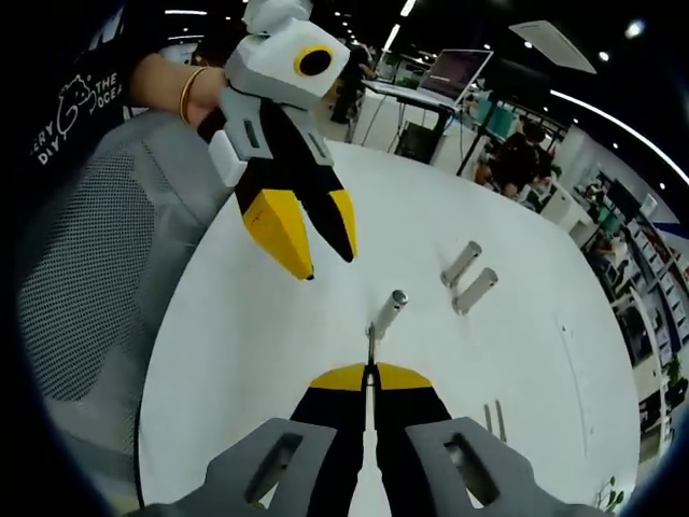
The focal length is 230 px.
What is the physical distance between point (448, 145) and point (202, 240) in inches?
82.65

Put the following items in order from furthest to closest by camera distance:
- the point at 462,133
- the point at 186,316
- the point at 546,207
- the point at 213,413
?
the point at 546,207 > the point at 462,133 > the point at 186,316 > the point at 213,413

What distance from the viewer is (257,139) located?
106 millimetres

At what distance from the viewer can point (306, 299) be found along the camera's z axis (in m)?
0.213

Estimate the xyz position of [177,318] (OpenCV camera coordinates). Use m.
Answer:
(-0.168, 0.051, 0.157)

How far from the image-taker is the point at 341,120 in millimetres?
3056

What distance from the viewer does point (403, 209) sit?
14.33 inches

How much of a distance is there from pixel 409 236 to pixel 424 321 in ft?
0.440

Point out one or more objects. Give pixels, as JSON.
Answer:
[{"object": "grey mesh chair", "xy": [86, 259]}]

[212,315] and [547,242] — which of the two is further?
[547,242]

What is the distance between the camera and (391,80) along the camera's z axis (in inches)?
124.22

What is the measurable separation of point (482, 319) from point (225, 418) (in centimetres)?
29.2

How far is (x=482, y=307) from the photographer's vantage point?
0.265 meters

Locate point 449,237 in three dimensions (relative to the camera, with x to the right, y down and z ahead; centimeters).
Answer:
(14.7, -4.2, 34.8)

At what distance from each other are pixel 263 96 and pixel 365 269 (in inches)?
7.88

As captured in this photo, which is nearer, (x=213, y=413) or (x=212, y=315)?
(x=213, y=413)

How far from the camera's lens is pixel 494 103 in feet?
3.811

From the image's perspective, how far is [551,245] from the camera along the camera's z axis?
51.2 centimetres
